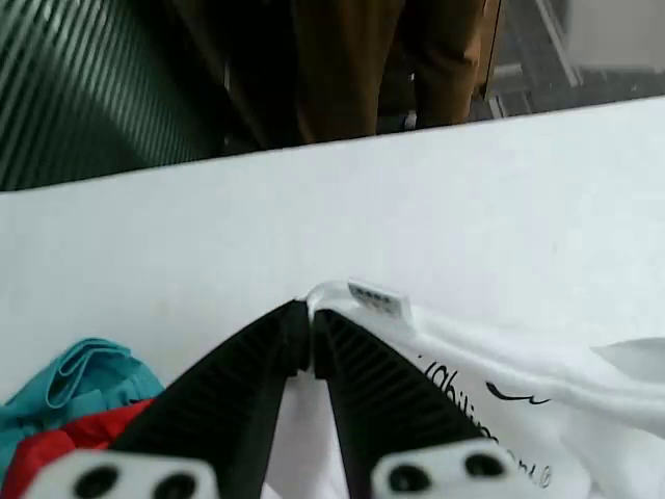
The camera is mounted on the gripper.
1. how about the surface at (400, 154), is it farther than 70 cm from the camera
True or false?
false
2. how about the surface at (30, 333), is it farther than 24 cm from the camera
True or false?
true
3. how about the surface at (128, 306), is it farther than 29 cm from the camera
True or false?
true
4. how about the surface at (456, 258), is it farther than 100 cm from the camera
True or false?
false
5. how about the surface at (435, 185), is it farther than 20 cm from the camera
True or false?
true
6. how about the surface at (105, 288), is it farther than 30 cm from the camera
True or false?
true
